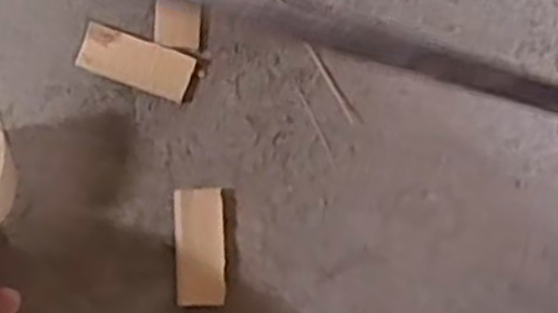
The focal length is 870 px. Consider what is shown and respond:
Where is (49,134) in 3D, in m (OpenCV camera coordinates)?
(-0.129, -0.013, 0.479)

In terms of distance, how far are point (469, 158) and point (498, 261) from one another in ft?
0.195

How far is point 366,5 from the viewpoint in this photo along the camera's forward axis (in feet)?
1.720

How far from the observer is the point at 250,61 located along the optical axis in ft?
1.672

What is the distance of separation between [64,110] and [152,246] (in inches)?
3.67

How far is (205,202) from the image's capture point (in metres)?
0.477

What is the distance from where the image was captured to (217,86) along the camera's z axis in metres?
0.502

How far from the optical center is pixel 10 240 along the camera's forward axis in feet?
1.494

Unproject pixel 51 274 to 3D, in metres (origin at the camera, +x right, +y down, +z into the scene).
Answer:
(-0.121, 0.063, 0.452)

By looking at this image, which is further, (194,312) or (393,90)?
(393,90)

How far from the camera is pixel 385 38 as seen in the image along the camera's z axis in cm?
52.0

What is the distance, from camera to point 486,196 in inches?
20.00

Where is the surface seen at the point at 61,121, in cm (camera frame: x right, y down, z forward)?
(-12.3, -2.0, 48.3)

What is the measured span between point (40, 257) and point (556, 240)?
0.936 ft

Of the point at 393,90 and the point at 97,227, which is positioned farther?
the point at 393,90

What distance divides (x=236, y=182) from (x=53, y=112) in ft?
0.365

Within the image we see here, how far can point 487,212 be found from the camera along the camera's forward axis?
50.6 cm

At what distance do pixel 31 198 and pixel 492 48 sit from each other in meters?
0.281

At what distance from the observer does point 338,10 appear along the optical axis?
52.1 centimetres

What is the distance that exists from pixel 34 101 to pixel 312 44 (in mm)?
163
